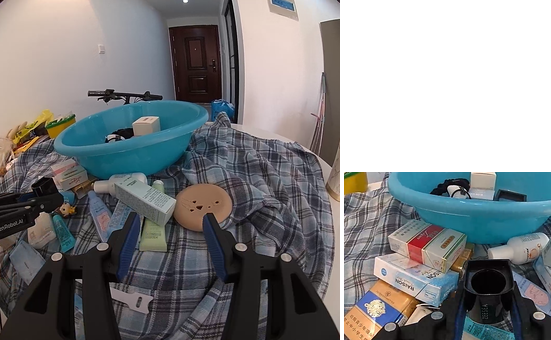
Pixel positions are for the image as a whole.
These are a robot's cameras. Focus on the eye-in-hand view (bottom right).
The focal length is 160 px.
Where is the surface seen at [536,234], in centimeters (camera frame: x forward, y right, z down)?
(19.3, 12.1, -2.9)

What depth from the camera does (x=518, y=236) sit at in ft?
0.66

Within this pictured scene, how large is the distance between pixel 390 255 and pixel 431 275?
0.206 ft

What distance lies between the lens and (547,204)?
0.14 metres

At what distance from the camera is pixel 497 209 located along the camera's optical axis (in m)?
0.14

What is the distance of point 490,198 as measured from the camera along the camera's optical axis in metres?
0.30

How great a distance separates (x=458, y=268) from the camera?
0.630 feet

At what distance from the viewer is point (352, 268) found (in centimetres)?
20.0

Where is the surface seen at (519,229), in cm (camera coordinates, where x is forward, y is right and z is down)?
(18.7, 9.1, -3.5)

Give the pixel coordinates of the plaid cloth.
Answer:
(345, 235)

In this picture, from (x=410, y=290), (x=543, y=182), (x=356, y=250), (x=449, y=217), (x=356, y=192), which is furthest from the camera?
(x=356, y=192)

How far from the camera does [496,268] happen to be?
0.10 meters

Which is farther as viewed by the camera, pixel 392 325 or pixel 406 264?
pixel 406 264

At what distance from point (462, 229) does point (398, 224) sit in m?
0.13

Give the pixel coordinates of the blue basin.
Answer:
[483,222]

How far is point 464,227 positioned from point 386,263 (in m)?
0.10

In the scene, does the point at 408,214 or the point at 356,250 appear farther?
the point at 408,214

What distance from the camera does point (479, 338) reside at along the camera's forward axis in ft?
0.46

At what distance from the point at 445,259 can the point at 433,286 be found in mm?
34

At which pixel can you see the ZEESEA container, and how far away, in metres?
(488, 289), 0.110 metres
